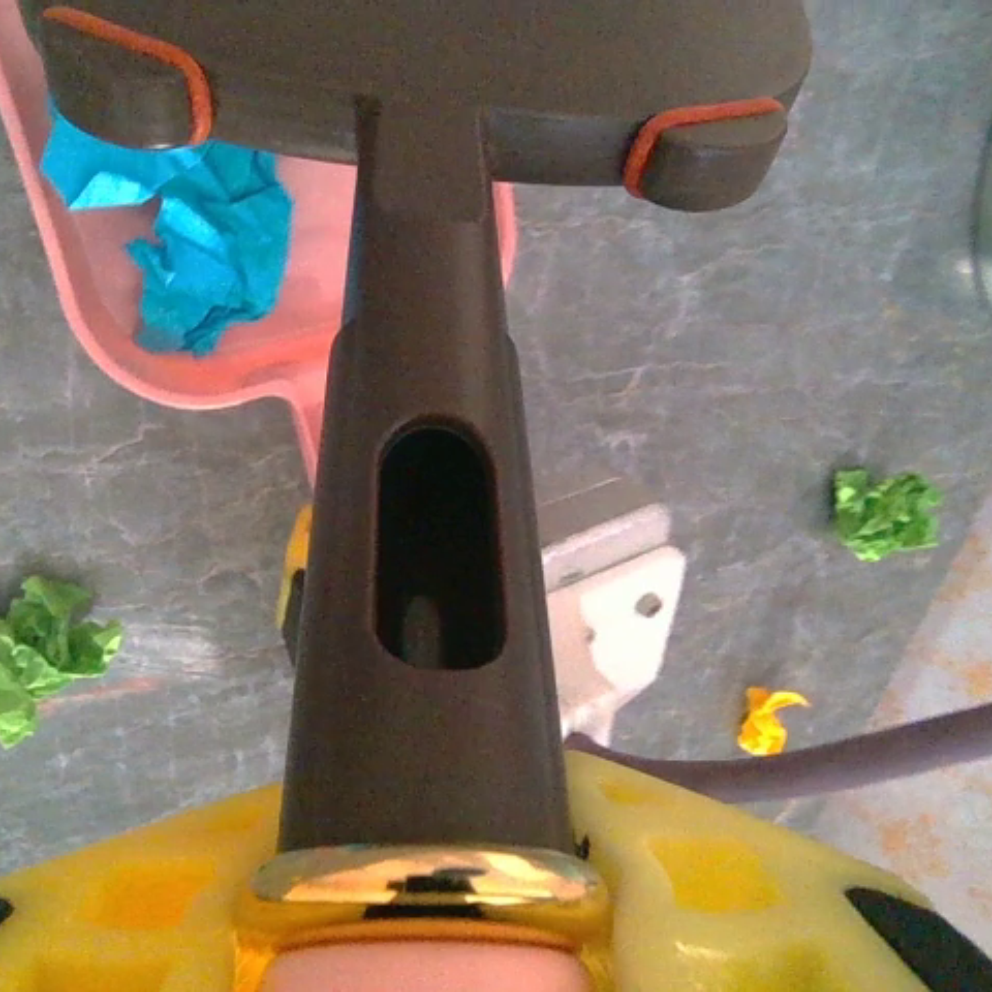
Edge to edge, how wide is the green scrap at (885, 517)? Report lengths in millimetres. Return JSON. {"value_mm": 59}
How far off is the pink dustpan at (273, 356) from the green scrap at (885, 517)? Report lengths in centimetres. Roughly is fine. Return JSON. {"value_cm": 37}
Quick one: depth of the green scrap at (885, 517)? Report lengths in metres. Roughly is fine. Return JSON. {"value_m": 0.45}
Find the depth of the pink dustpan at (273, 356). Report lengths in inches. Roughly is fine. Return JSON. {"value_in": 10}
